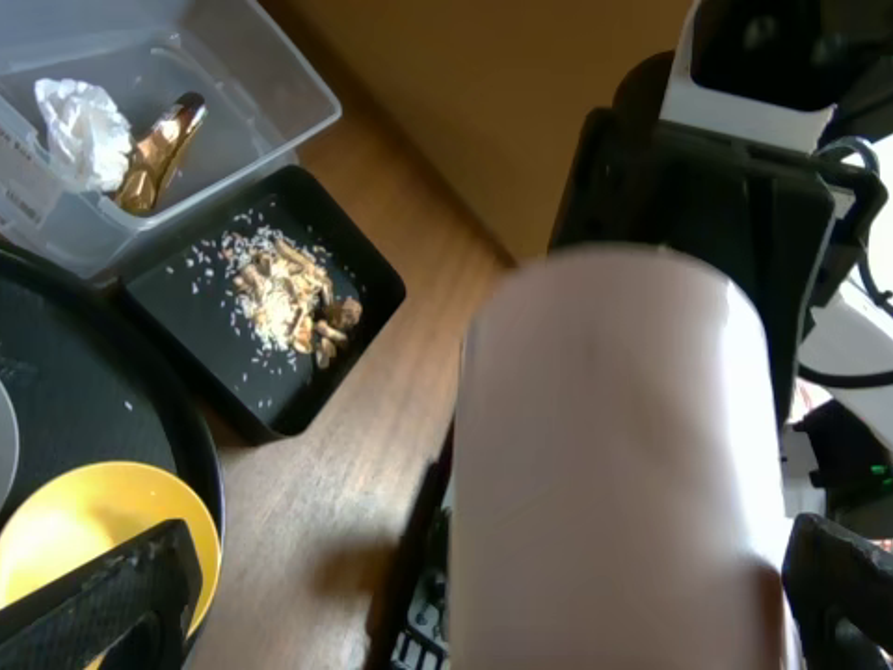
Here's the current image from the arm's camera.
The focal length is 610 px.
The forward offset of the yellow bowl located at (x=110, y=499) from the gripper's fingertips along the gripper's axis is 22.6 cm.
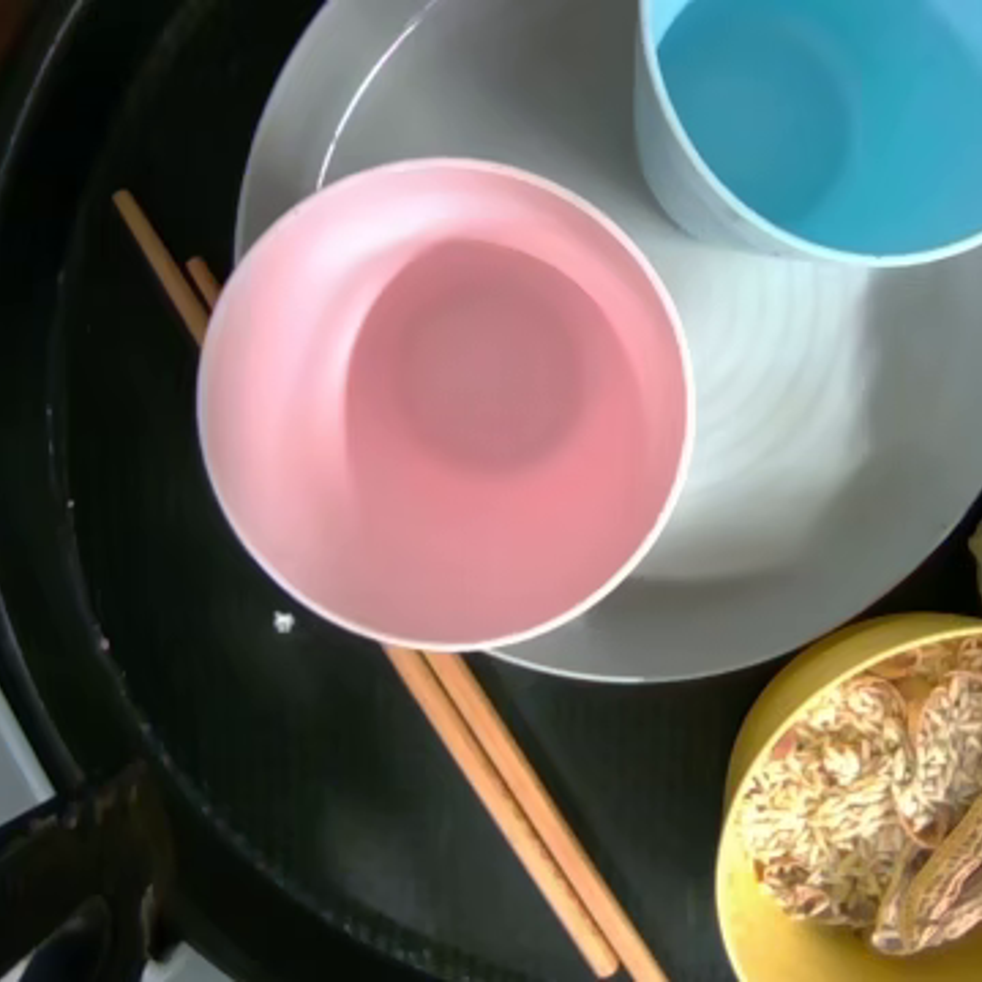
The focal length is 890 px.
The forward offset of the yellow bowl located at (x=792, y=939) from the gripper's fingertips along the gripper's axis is 8.8 cm.
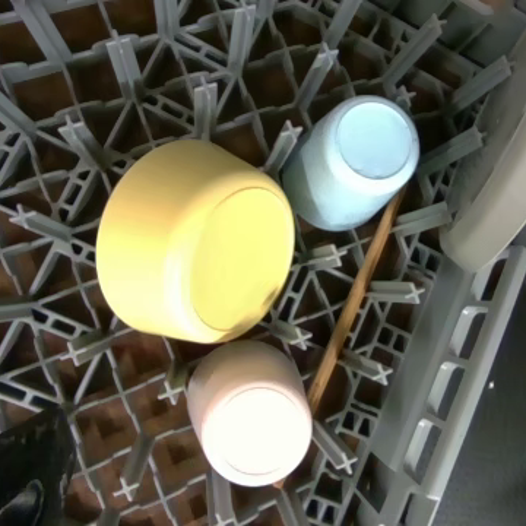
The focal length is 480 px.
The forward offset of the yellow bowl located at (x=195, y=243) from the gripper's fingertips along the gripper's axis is 13.6 cm.
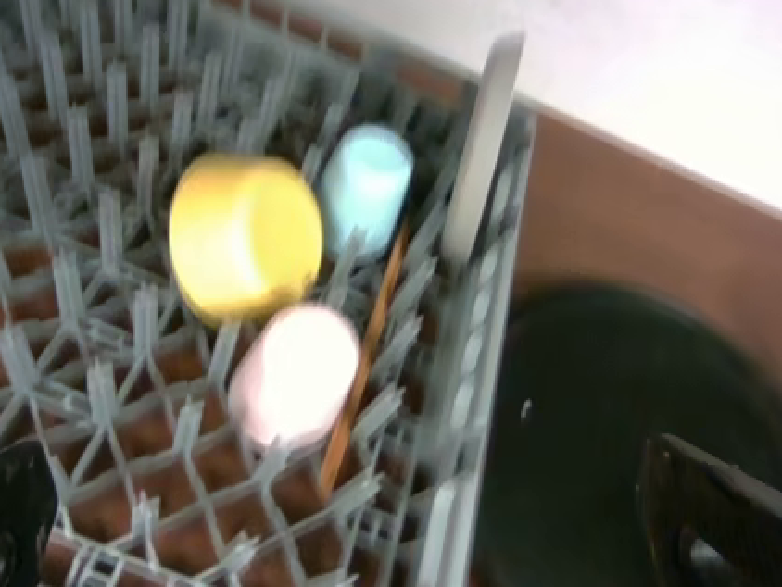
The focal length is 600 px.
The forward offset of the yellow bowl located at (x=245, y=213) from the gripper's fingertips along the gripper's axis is 26.8 cm.
